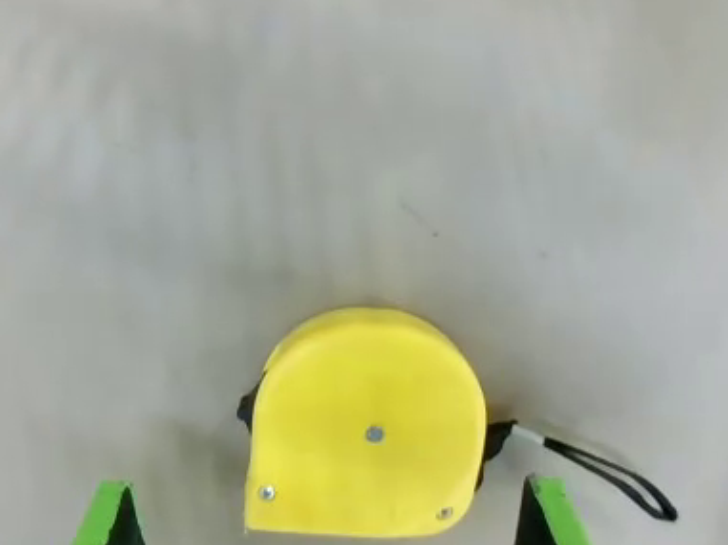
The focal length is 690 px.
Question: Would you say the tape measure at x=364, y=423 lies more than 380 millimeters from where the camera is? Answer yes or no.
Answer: No.

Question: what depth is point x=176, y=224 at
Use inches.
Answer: 6.8 inches.

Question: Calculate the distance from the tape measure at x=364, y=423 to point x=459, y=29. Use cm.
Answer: 10.2 centimeters.

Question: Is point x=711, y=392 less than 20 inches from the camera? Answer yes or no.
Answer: Yes.

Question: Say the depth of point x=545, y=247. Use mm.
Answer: 181 millimeters.

